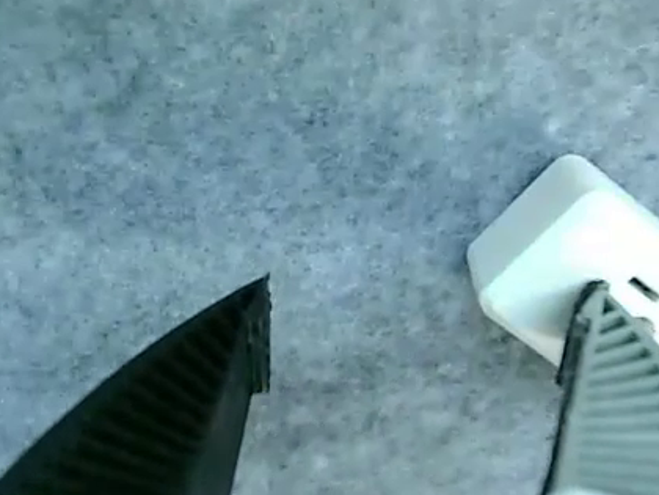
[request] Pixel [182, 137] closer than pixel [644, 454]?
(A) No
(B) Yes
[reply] (A) No
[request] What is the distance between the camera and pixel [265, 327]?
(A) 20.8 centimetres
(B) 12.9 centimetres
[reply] (B) 12.9 centimetres
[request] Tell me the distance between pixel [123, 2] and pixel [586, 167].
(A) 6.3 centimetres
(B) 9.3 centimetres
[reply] (B) 9.3 centimetres
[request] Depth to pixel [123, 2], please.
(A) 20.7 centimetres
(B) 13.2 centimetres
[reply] (B) 13.2 centimetres
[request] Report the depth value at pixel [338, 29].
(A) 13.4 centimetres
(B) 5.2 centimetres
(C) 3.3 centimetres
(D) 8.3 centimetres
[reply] (A) 13.4 centimetres
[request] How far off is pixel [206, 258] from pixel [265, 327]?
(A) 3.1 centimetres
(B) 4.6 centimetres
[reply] (A) 3.1 centimetres
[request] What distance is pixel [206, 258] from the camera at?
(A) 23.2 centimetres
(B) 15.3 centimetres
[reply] (B) 15.3 centimetres
